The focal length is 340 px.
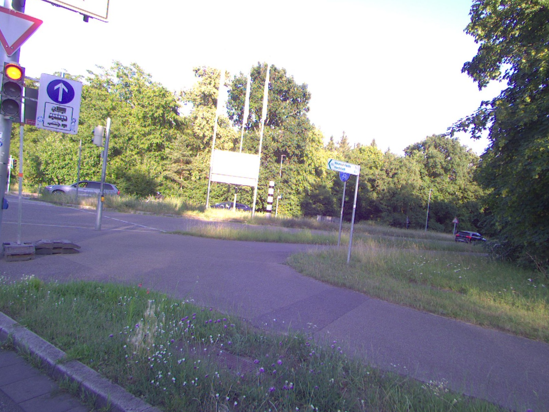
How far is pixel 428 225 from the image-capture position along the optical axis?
67409 millimetres

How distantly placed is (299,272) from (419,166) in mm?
64343

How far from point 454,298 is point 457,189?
74095 millimetres

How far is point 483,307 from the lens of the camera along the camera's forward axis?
18.7 ft

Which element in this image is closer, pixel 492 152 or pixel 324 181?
pixel 492 152

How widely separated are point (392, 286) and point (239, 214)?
19328 millimetres

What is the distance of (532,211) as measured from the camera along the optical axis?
9.69 m

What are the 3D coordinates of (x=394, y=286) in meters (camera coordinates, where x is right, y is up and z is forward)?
(2.44, -1.57, 6.69)

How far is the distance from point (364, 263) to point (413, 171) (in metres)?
60.7

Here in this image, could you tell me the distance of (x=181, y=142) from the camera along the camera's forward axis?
46.5 meters

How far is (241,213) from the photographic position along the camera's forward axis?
25323 mm

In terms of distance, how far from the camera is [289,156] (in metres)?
50.1

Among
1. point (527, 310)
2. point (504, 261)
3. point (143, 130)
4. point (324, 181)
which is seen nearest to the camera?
point (527, 310)

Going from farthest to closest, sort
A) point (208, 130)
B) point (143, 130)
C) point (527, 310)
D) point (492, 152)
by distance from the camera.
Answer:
point (143, 130) → point (208, 130) → point (492, 152) → point (527, 310)

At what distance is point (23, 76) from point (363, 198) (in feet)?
205

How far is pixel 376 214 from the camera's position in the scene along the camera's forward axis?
71599 mm

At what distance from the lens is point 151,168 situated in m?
43.3

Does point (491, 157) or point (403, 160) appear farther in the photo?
point (403, 160)

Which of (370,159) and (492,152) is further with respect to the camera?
(370,159)

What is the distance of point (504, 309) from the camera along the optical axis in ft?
18.8

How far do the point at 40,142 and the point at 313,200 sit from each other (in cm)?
3509

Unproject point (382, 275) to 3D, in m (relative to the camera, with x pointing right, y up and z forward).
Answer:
(2.52, -1.56, 7.75)

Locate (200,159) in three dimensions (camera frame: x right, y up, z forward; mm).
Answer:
(-10005, 6068, 46999)
